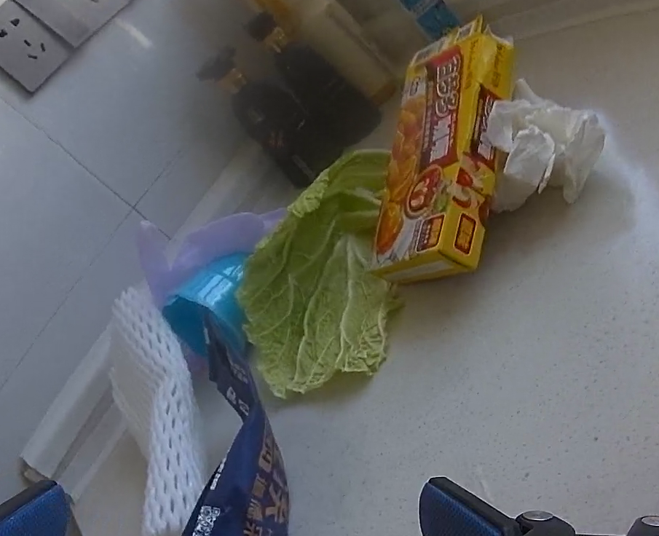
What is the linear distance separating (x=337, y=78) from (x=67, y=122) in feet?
0.836

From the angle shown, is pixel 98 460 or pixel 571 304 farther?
pixel 98 460

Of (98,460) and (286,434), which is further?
(98,460)

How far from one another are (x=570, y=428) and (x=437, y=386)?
7.6cm

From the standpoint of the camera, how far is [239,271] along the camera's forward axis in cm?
38.9

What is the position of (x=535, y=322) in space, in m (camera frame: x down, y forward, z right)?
(0.022, 0.242, 0.096)

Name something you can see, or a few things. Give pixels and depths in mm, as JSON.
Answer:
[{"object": "wrapper", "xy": [235, 506], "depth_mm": 227}]

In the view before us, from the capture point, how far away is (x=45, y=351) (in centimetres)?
43.3

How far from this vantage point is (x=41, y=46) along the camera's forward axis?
428 millimetres

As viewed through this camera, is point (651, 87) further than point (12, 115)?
No

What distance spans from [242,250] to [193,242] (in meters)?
0.037

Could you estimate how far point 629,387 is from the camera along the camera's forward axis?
18.8cm

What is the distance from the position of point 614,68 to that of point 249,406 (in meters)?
0.332

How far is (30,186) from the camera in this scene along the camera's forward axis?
42.9 cm

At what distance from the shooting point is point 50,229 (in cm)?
44.0

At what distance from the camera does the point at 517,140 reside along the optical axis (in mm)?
272

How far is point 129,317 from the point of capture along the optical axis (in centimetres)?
37.0

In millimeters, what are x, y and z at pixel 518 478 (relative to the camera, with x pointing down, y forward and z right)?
(78, 194, 76)
